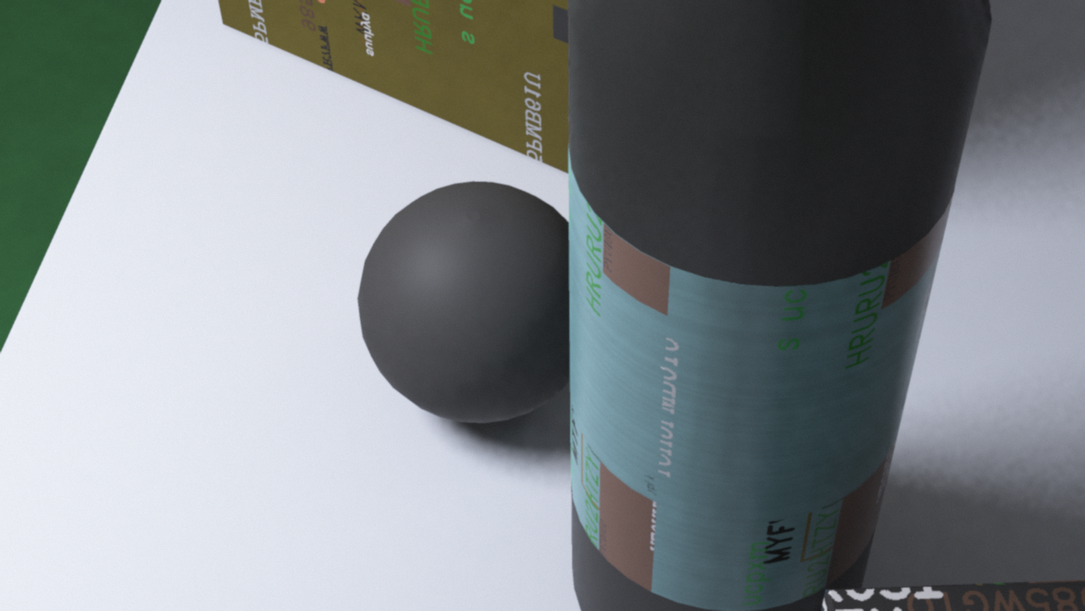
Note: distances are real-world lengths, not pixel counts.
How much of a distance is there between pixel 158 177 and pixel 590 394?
0.786 ft

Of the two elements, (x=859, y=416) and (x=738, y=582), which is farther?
(x=738, y=582)

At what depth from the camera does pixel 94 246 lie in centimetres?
51.9

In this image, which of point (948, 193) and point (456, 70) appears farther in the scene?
point (456, 70)

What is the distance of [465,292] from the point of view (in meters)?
0.422

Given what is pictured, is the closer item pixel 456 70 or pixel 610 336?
pixel 610 336

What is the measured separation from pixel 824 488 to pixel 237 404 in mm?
194

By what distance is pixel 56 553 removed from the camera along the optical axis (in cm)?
44.1

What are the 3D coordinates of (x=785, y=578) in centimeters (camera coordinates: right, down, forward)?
(5.5, 6.2, 37.2)

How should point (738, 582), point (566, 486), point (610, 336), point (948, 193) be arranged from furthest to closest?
point (566, 486) → point (738, 582) → point (610, 336) → point (948, 193)

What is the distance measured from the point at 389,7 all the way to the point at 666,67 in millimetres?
275

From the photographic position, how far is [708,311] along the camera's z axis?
0.306 m

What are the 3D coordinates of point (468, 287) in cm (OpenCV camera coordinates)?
(-1.9, -0.5, 42.2)

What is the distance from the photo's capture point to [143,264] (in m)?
0.513

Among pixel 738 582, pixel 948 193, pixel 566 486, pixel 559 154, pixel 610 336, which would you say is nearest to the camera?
pixel 948 193

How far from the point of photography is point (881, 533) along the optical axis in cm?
44.1

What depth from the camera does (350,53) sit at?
0.561 meters

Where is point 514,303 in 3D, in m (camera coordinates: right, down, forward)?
(-0.007, -0.001, 0.423)

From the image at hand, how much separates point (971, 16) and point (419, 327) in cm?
18.7

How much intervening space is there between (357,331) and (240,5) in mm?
152

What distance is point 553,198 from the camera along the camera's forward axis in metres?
0.530

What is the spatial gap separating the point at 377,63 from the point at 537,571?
7.97 inches

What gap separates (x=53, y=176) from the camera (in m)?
1.527
